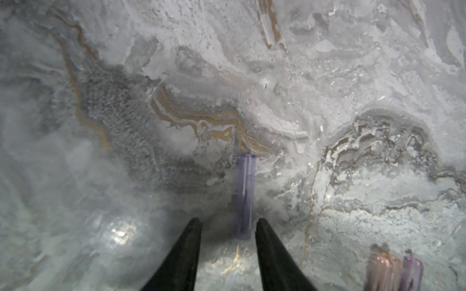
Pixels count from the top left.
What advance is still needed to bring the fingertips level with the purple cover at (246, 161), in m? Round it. 0.02 m.
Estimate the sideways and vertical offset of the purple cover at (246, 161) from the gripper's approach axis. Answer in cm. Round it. Right 1 cm; up 3 cm.
